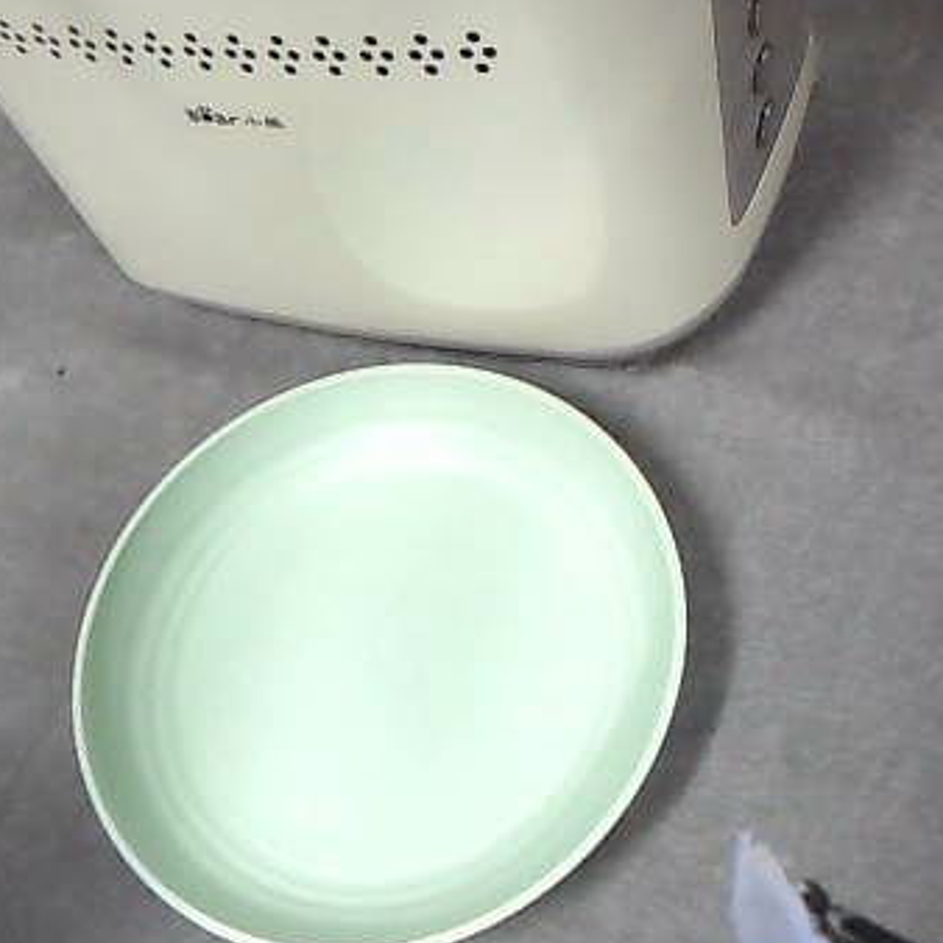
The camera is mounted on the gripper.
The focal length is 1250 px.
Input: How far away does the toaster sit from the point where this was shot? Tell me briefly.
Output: I'd estimate 13.1 in.
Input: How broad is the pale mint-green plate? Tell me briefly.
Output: The pale mint-green plate: about 7.8 in.
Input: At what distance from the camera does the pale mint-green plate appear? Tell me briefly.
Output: Looks like 16.1 in.
